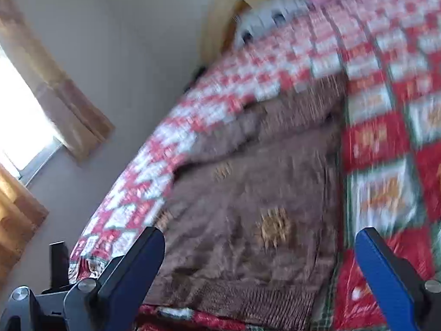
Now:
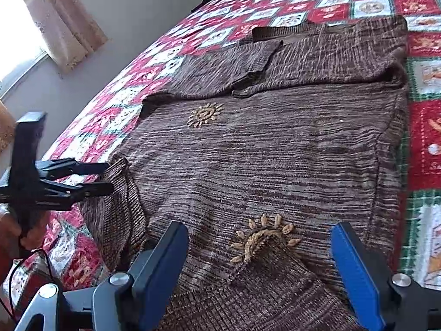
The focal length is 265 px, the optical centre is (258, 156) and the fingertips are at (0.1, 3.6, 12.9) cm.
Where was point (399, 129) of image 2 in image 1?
[336, 148]
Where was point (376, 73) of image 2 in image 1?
[323, 119]
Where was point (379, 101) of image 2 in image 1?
[325, 136]
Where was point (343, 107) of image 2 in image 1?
[306, 145]
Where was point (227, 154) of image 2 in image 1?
[243, 188]
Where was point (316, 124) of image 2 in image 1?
[291, 159]
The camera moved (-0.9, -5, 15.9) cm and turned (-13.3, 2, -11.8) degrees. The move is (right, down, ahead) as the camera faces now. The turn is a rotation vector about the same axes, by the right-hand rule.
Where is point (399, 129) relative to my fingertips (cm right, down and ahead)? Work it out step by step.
Match in image 1: (336, 148)
Lens distortion: too large to triangulate
Depth: about 18.7 cm
Right of the camera: about 11.2 cm
Down from the camera: about -2.1 cm
From the fingertips = (right, down, depth) - fingertips = (11.2, -2.1, 18.7) - (0.1, 3.6, 12.9) = (11.1, -5.7, 5.8) cm
Would closing now pinch that exact spot? no
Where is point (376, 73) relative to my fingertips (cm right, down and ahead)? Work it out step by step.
Match in image 1: (323, 119)
Lens distortion: too large to triangulate
Depth: about 23.5 cm
Right of the camera: about 11.7 cm
Down from the camera: about -8.2 cm
From the fingertips = (right, down, depth) - fingertips = (11.7, -8.2, 23.5) - (0.1, 3.6, 12.9) = (11.6, -11.8, 10.6) cm
Would closing now pinch that exact spot? no
